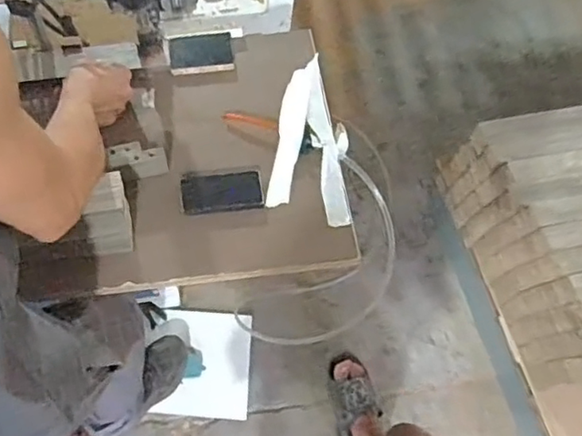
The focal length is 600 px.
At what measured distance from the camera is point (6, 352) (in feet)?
1.593

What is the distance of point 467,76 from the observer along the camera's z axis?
6.430 ft

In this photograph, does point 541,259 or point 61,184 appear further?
point 541,259

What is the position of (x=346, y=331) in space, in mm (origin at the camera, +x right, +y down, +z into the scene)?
(133, 288, 1584)

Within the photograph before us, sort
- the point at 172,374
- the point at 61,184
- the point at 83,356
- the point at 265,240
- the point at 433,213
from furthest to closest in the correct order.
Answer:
the point at 433,213 → the point at 172,374 → the point at 265,240 → the point at 83,356 → the point at 61,184

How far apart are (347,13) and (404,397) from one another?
3.866ft

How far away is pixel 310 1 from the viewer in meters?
1.959

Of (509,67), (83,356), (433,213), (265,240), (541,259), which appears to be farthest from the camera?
(509,67)

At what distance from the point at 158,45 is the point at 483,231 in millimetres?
958

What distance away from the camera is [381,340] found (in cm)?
162.5

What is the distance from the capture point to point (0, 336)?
0.469 meters

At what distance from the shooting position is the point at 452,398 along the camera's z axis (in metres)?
1.635

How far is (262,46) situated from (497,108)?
4.153ft

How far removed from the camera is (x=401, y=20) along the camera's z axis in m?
1.999

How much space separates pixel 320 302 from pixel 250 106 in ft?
2.780

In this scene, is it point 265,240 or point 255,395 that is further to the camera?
point 255,395

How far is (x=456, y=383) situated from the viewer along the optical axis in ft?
5.431

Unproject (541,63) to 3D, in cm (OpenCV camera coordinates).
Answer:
(77.7, -48.9, 198.5)

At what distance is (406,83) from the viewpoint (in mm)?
1924

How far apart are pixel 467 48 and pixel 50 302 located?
5.380ft

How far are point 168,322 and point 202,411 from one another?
0.247m

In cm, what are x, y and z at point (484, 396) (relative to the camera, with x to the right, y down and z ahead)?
(48.2, 45.2, 162.7)
